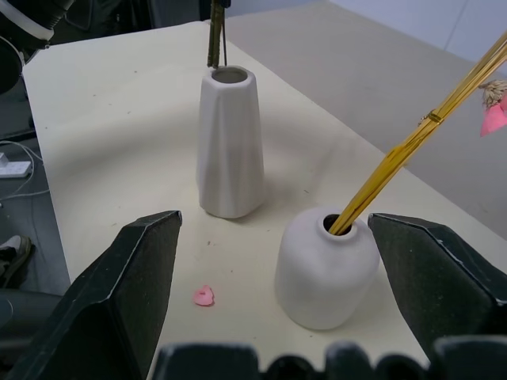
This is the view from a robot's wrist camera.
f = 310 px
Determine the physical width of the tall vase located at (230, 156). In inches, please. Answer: About 2.2 in across.
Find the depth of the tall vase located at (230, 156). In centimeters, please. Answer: About 27.5 cm.
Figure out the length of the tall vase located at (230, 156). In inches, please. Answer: Estimated 5.6 in.
